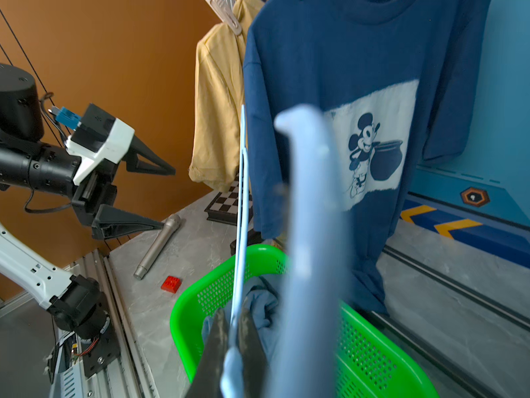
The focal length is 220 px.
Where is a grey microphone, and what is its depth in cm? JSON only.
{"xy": [172, 223], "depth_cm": 76.2}
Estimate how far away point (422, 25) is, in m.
0.320
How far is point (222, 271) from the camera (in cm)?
48.9
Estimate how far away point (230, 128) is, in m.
0.385
